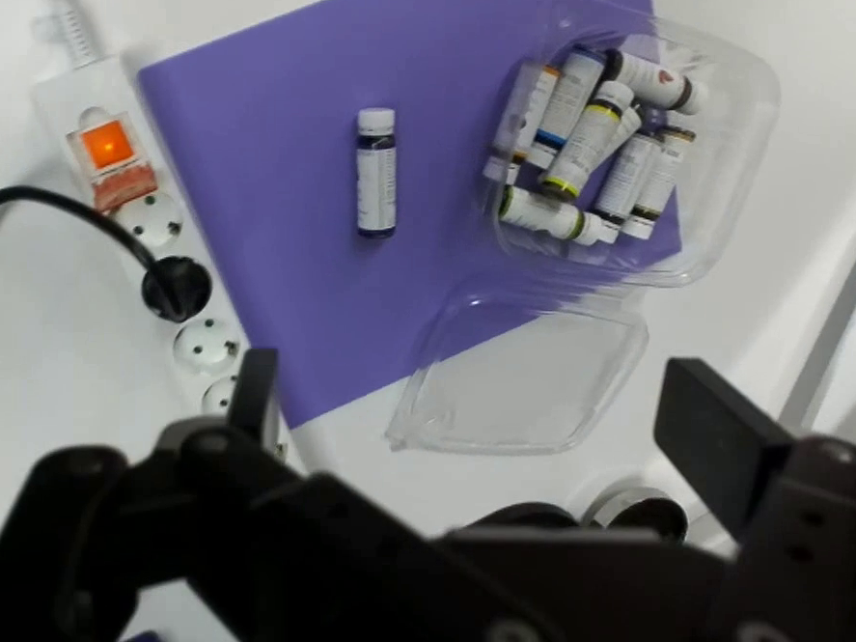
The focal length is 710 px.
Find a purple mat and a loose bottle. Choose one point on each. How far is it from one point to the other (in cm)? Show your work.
Purple mat: at (297, 189), depth ≈ 44.4 cm
Loose bottle: at (376, 173), depth ≈ 43.0 cm
Offset in the image plane ≈ 4.9 cm
Depth offset = 44.4 - 43.0 = 1.4 cm
Total distance = sqrt(offset in the image plane^2 + depth offset^2) = sqrt(4.9^2 + 1.4^2) = 5.1 cm
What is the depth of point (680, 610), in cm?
8.4
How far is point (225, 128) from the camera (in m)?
0.419
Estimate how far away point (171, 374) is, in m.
0.464
